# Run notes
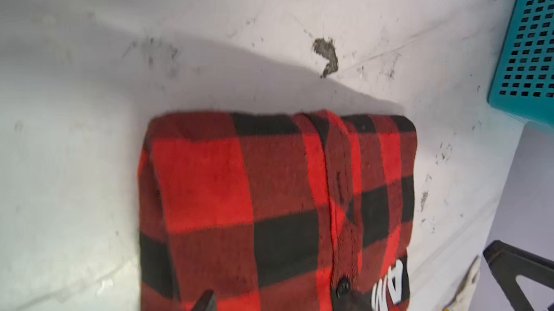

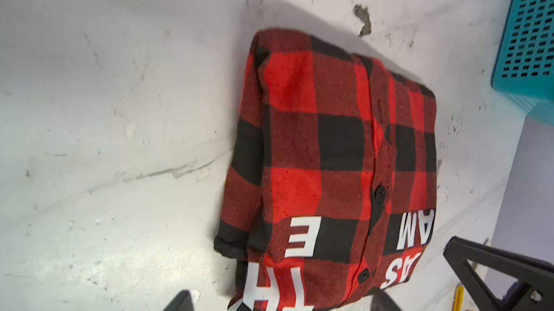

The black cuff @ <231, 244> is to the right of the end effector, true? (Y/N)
N
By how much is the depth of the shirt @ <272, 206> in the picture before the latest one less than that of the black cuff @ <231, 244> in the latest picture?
0.059 m
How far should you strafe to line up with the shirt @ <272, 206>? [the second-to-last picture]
Left by 0.007 m
